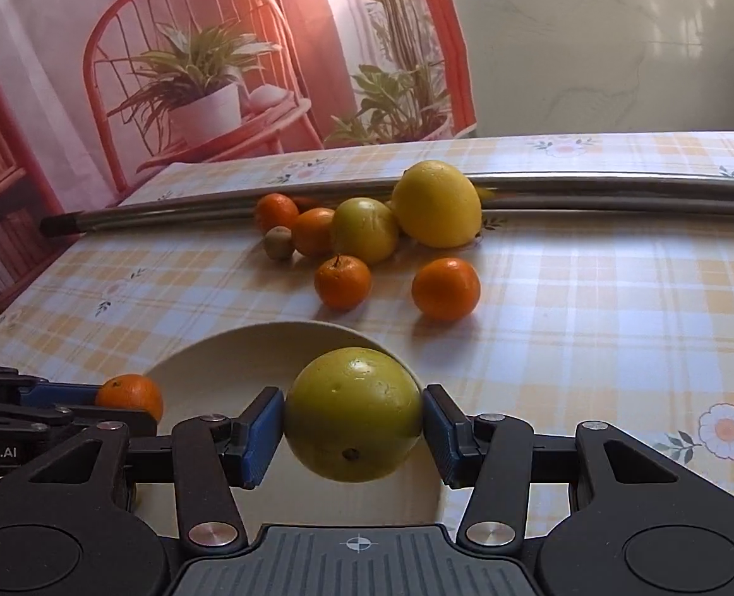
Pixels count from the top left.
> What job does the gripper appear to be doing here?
It seems to be moving fruit to or from a round, pale dish.
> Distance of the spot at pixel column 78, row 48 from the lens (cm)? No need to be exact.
around 58 cm
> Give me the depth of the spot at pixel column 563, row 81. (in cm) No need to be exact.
around 116 cm
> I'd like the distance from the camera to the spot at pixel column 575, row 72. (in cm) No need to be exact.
around 113 cm
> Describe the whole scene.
A dark gripper holds a yellow-green fruit over a round, pale dish on a table with a checked, floral covering. More orange, yellow and greenish fruits sit further back near a metal pole. Behind them is a picture-like backdrop with a red chair and potted plants, next to a pale wall.
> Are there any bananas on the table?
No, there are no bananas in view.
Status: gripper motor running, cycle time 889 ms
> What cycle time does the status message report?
889 ms
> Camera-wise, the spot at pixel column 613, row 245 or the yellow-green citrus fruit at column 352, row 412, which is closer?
the yellow-green citrus fruit at column 352, row 412
